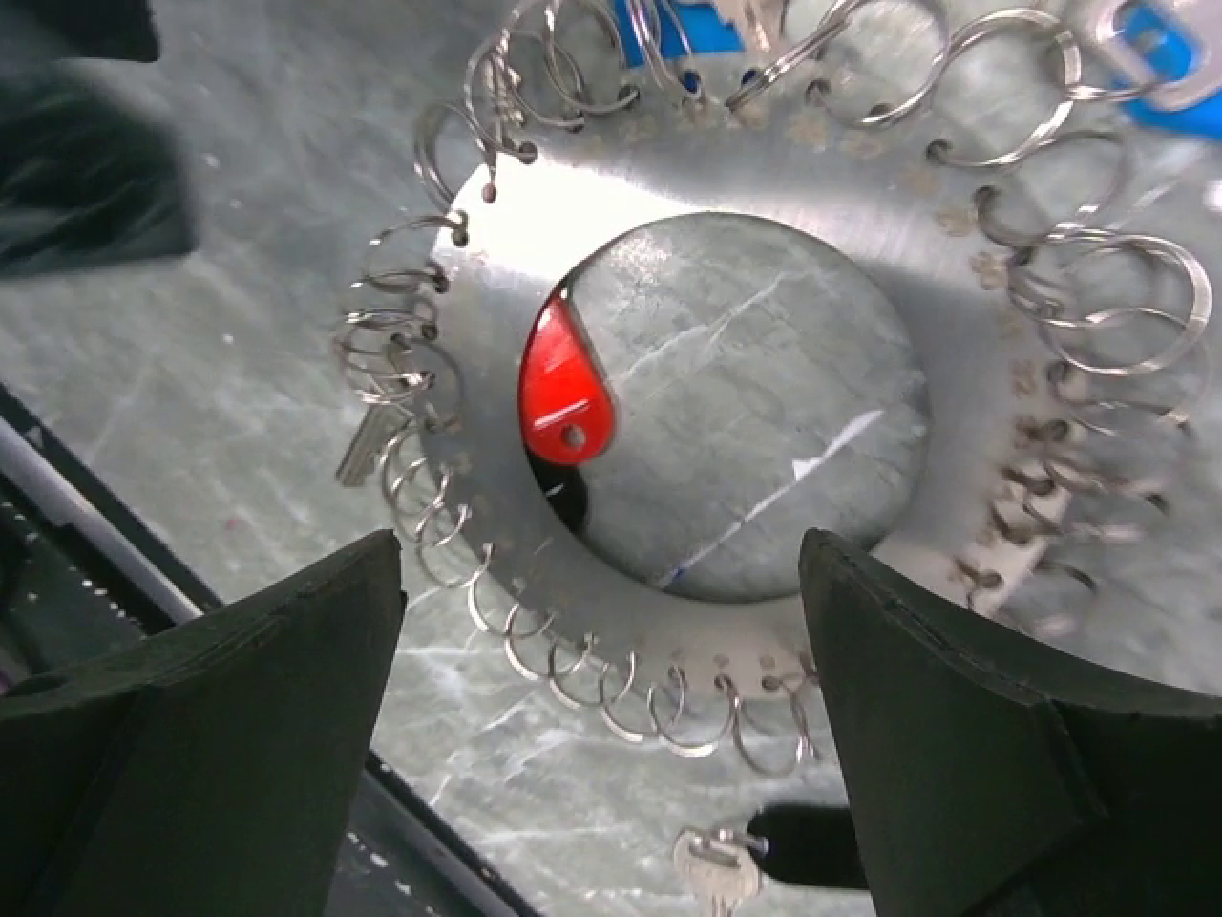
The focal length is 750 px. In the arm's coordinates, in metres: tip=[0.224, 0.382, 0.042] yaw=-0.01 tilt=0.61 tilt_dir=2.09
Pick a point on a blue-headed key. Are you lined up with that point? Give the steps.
Blue-headed key: pixel (1159, 46)
Going straight down, the gripper lands at: (644, 494)
Offset right in the picture ≈ 0.085 m
Offset up in the picture ≈ 0.089 m
Picture right, in the arm's axes = (cos(yaw), sin(yaw)) = (cos(-0.01), sin(-0.01)) = (1.000, -0.010)
Picture up, in the arm's axes = (-sin(yaw), cos(yaw)) = (0.010, 1.000)
Move = offset right · picture right + offset up · picture up = 0.085 · (1.000, -0.010) + 0.089 · (0.010, 1.000) = (0.086, 0.088) m
New position = tip + move = (0.224, 0.382) + (0.086, 0.088) = (0.310, 0.470) m
Length of the move = √(0.086² + 0.088²) = 0.123 m
Lined up (within 0.02 m)? 0.123 ≥ 0.02, so no
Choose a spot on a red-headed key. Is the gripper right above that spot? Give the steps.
Red-headed key: pixel (566, 409)
Going straight down, the gripper lands at: (644, 494)
Offset right in the picture ≈ -0.016 m
Offset up in the picture ≈ 0.021 m
Picture right, in the arm's axes = (cos(yaw), sin(yaw)) = (cos(-0.01), sin(-0.01)) = (1.000, -0.010)
Picture up, in the arm's axes = (-sin(yaw), cos(yaw)) = (0.010, 1.000)
Move = offset right · picture right + offset up · picture up = -0.016 · (1.000, -0.010) + 0.021 · (0.010, 1.000) = (-0.016, 0.021) m
New position = tip + move = (0.224, 0.382) + (-0.016, 0.021) = (0.208, 0.403) m
Length of the move = √((-0.016)² + 0.021²) = 0.026 m
Lined up (within 0.02 m)? 0.026 ≥ 0.02, so no
